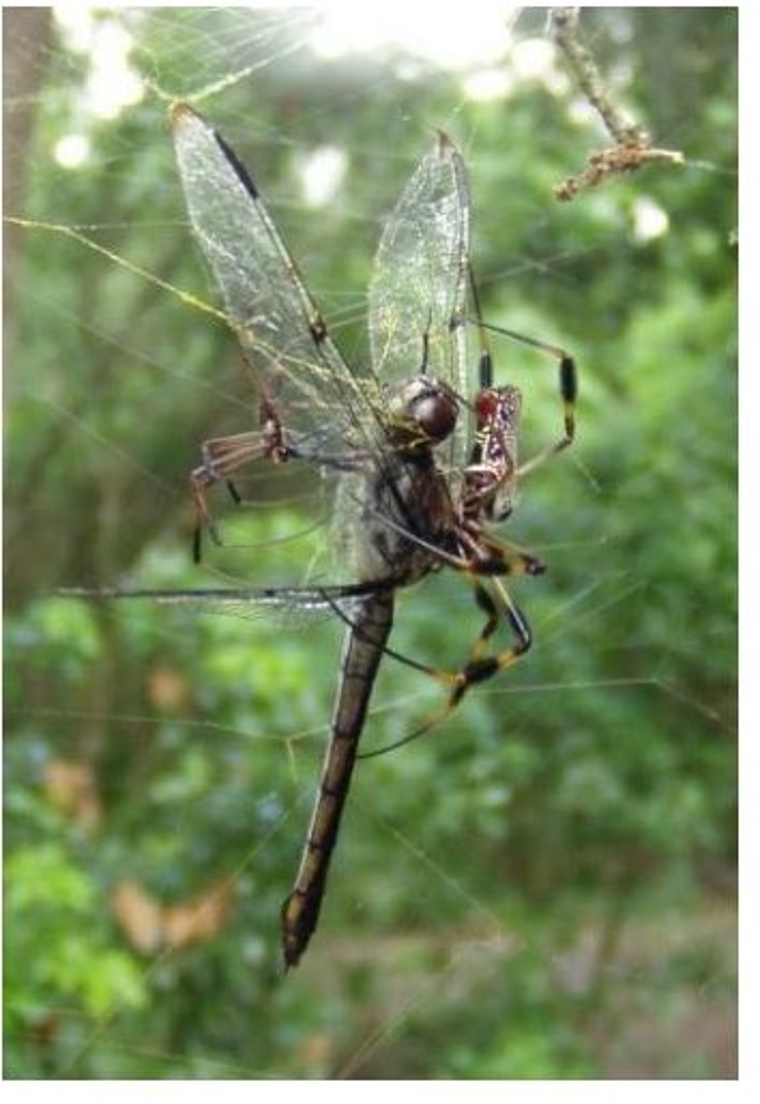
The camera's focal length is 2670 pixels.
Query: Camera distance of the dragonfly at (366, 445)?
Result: roughly 0.255 metres
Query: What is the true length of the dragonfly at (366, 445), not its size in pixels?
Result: roughly 0.083 metres
